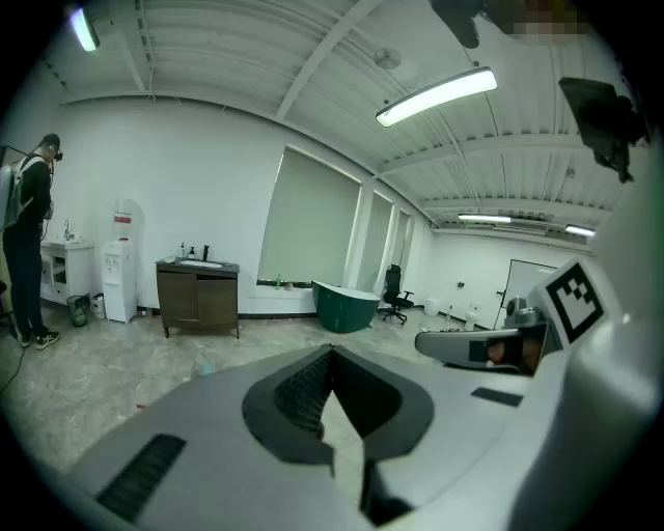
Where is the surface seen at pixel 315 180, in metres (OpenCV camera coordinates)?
(-0.222, -1.385, 2.299)

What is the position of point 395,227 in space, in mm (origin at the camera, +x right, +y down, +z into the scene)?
(1486, -908, 3322)

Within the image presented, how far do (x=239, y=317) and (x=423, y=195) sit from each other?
4.326 meters

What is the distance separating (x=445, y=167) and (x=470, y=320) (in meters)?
3.290

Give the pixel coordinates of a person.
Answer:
(25, 244)

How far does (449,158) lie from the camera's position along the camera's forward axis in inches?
60.68

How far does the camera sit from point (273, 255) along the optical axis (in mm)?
2180

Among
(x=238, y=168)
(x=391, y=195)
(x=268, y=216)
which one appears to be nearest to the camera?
(x=238, y=168)

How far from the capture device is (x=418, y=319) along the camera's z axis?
326.9cm

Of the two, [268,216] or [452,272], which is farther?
[452,272]

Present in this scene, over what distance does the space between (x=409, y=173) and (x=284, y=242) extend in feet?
8.409

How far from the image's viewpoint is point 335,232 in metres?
2.665

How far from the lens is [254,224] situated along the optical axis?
1845 mm

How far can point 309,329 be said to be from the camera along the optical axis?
2.116 metres

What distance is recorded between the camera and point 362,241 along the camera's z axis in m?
2.859

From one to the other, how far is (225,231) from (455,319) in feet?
17.981

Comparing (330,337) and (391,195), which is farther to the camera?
(391,195)

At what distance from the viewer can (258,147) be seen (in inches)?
65.22
